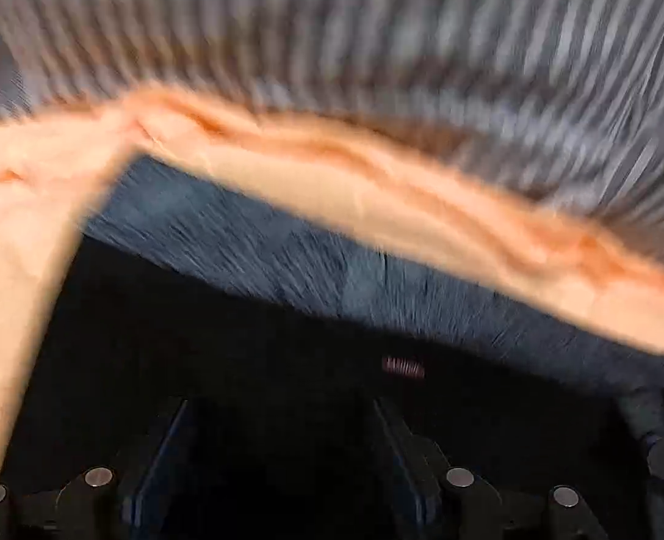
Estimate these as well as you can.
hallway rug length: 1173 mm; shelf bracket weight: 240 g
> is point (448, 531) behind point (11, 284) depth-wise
Nope
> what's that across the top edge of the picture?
it's a grey striped or ribbed fabric.
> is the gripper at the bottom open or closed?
it's open, with a wide gap between its two fingers.
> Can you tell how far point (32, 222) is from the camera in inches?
5.7 in
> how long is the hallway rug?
1173 mm
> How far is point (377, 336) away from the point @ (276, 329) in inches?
1.7 in
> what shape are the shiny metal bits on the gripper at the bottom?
they're round, like little discs.
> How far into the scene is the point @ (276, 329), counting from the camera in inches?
6.0 in
